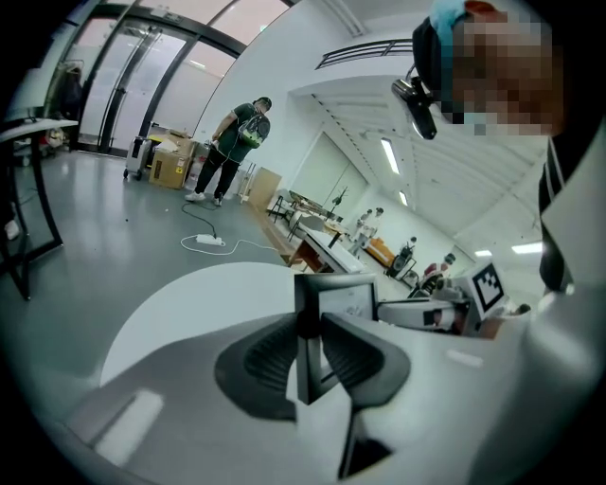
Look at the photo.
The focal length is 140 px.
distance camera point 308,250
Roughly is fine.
158 centimeters.
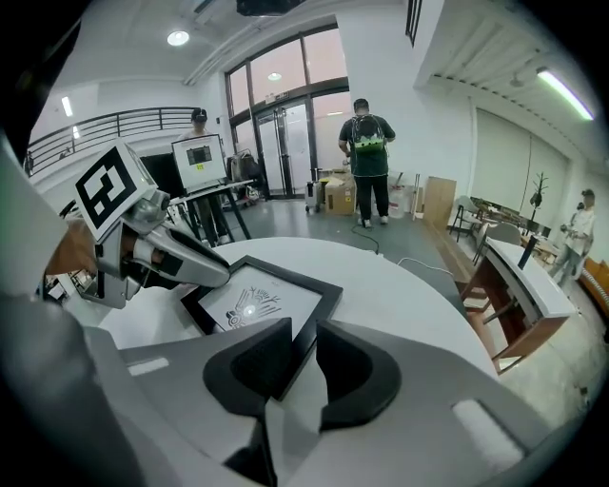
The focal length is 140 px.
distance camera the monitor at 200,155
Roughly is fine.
95 centimeters.
